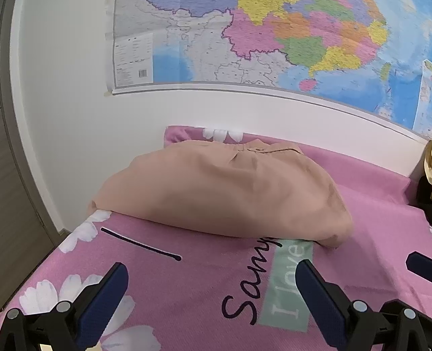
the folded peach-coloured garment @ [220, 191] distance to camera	25 cm
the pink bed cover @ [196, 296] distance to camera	17 cm
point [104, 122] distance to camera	58 cm
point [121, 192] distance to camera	28 cm
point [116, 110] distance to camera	55 cm
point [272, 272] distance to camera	19 cm
